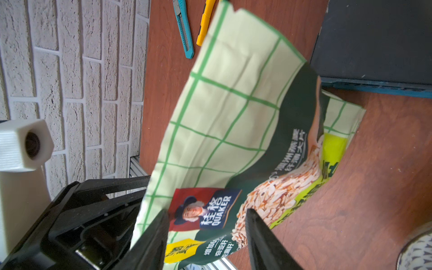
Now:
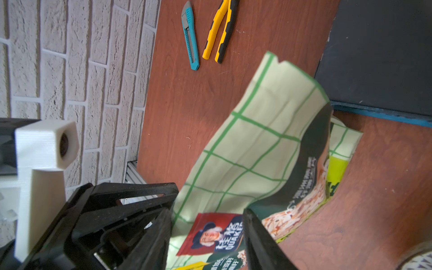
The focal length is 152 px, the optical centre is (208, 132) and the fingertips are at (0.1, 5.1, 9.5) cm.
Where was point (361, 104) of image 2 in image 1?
[364, 78]
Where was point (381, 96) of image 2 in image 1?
[385, 68]
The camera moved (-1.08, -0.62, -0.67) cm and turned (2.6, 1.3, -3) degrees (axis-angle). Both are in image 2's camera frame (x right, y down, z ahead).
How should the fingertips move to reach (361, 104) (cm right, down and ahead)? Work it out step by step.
Same point in image 1: (364, 78)
Lens distortion: small
Without the rotation = (364, 78) rotated by (-2.6, -1.3, 3) degrees = (357, 95)
Disparity in y = 95 - 104 = -9 px, too small to triangulate
Estimated depth: about 15.5 cm
Right of the camera: about 15.8 cm
Down from the camera: about -2.7 cm
From the fingertips = (right, down, depth) - fingertips = (15.8, -2.7, 15.5) - (0.1, 5.1, 9.5) = (15.7, -7.8, 6.0) cm
Between the fingers? no
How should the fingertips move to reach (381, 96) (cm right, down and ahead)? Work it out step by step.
Same point in image 1: (385, 68)
Lens distortion: small, but non-square pixels can throw off triangulation
Estimated depth: about 14.7 cm
Right of the camera: about 16.8 cm
Down from the camera: about -3.3 cm
From the fingertips = (right, down, depth) - fingertips = (16.8, -3.3, 14.7) - (0.1, 5.1, 9.5) = (16.7, -8.4, 5.2) cm
Between the fingers? no
